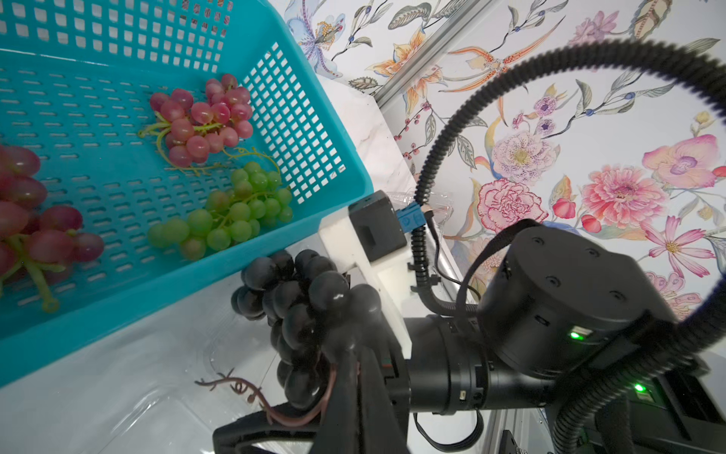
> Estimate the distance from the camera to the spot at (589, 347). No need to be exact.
114 mm.
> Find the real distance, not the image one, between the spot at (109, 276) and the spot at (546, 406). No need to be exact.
293 mm.
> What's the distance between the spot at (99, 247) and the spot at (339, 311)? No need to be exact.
178 mm.
